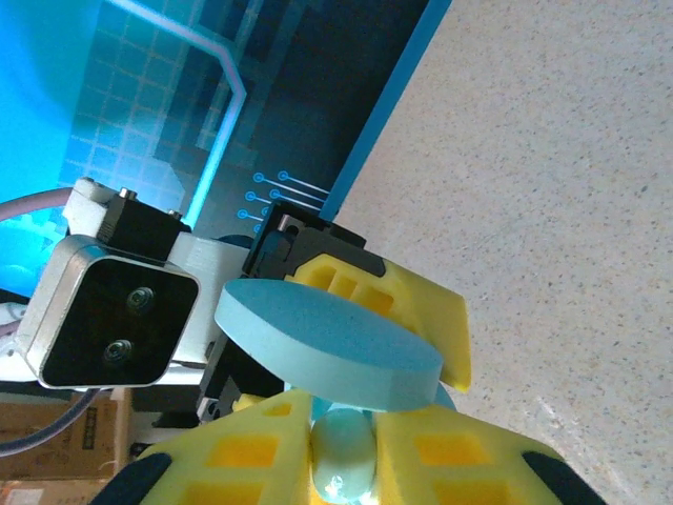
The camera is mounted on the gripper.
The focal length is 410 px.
camera-to-point at 38,301 distance: 11.9 centimeters
the point at 283,256 depth (from camera): 14.8 centimeters
measured distance the point at 283,256 to the point at 464,283: 34.5 centimeters
the point at 75,26 z distance from camera: 51.7 centimeters
the point at 464,283 distance from lens: 45.3 centimeters
the point at 151,349 distance to camera: 13.7 centimeters
foreground pick, the point at 302,405 vs the point at 404,182: the point at 302,405
